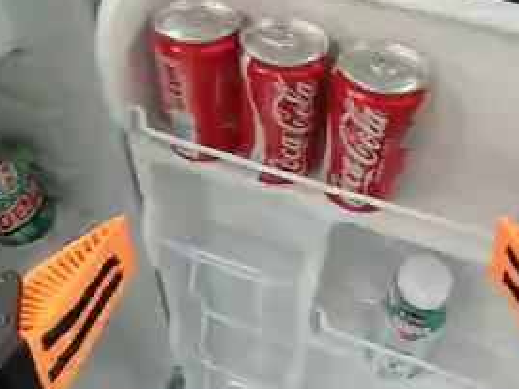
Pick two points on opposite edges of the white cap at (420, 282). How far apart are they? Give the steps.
Real span ≈ 4.1 cm
Opposite edges: (397, 282), (451, 282)
Span in pixels = 451 - 397 = 54 px
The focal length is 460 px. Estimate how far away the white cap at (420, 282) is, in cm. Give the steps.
Distance = focal length × real span / span in pixels = 460 × 4.1 / 54 = 34.9 cm
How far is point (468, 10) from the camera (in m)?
0.256
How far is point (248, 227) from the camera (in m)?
0.379
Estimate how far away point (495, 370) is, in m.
0.401
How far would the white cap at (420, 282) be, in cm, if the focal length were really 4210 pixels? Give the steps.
Distance = focal length × real span / span in pixels = 4210 × 4.1 / 54 = 319.6 cm
